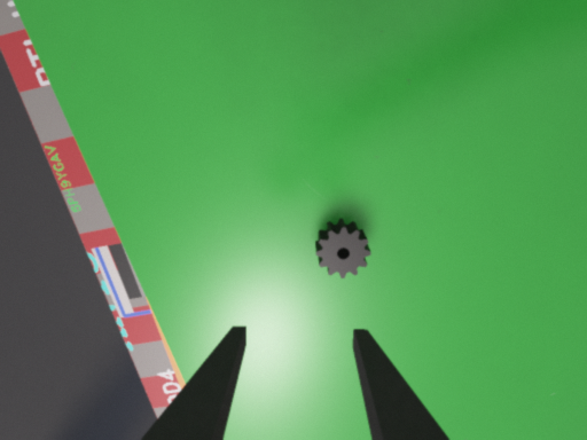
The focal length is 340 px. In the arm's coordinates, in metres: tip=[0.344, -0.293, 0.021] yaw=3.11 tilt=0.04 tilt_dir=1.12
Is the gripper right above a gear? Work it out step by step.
Gear: pixel (343, 257)
Spot straight below the gripper: (303, 236)
Error right in the image ≈ 0.021 m
Error up in the image ≈ -0.007 m
Image right, in the arm's axes = (cos(yaw), sin(yaw)) = (cos(3.11), sin(3.11)) = (-1.000, 0.032)
Image up, in the arm's axes = (-sin(yaw), cos(yaw)) = (-0.032, -1.000)
Move = error right × image right + error up × image up = 0.021 × (-1.000, 0.032) + (-0.007) × (-0.032, -1.000) = (-0.021, 0.008) m
Goal = tip + move = (0.344, -0.293) + (-0.021, 0.008) = (0.323, -0.285) m
Distance to move = √((-0.021)² + 0.008²) = 0.022 m
Lined up (within 0.02 m)? 0.022 ≥ 0.02, so no
